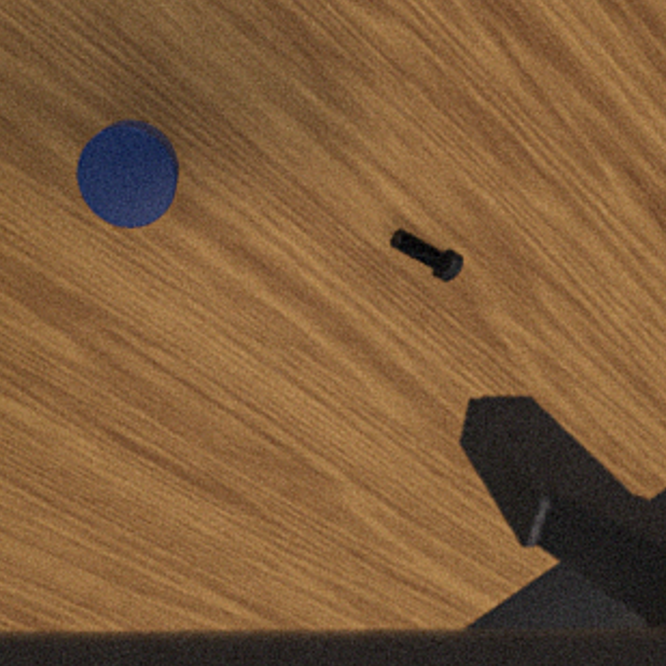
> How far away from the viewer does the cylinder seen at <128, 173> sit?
0.179 metres
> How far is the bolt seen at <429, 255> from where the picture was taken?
0.230 metres
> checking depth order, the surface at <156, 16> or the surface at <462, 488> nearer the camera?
the surface at <156, 16>
